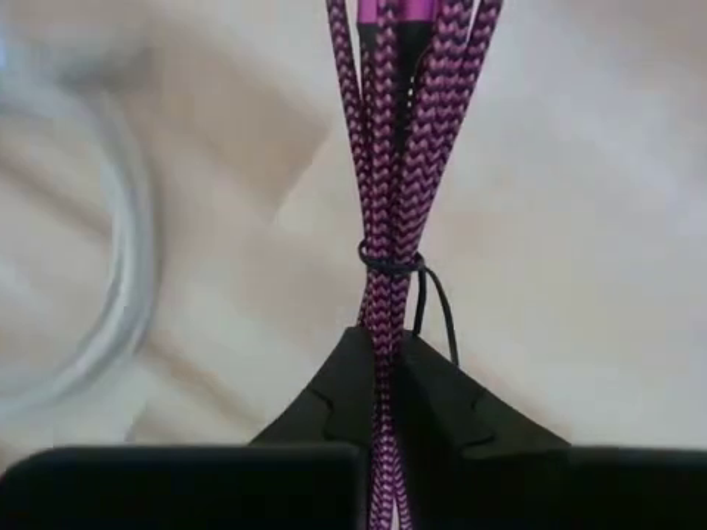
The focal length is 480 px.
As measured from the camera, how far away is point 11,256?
0.21 m

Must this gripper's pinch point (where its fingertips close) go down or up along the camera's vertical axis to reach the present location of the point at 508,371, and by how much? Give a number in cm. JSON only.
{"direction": "down", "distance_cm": 2.7}

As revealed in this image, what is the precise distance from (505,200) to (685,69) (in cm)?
7.9

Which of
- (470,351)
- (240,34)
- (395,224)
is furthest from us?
(470,351)

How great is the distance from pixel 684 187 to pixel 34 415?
12.15 inches

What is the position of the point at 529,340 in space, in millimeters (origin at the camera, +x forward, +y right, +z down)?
(207, 75, 33)

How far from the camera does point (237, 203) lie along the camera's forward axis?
201 mm

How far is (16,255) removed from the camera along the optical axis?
0.694ft

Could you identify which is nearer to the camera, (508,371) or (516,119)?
(516,119)

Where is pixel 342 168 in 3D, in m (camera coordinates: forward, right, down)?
(0.195, -0.005, -0.039)

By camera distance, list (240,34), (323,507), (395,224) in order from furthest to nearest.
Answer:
1. (240,34)
2. (395,224)
3. (323,507)

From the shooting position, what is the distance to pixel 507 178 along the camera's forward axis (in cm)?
19.3

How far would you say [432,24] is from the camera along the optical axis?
7.6 centimetres

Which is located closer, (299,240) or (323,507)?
(323,507)

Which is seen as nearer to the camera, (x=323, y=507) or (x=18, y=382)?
(x=323, y=507)

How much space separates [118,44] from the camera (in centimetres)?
19.0

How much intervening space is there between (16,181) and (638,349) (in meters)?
0.28

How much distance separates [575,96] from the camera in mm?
184

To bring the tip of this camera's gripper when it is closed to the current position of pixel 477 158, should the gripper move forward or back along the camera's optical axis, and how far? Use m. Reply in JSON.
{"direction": "forward", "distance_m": 0.082}

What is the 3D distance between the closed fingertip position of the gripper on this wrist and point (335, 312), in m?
0.10

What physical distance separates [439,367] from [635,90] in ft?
0.52

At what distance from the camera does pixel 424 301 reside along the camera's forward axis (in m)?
0.20

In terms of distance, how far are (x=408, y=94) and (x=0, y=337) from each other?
0.773 feet

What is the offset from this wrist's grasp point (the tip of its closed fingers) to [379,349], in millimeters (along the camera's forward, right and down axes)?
(-17, -2, -3)

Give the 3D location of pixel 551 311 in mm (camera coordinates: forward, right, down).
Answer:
(204, 83, 20)

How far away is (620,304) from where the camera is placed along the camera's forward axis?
20.2 centimetres

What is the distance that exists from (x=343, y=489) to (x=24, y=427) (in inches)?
10.45
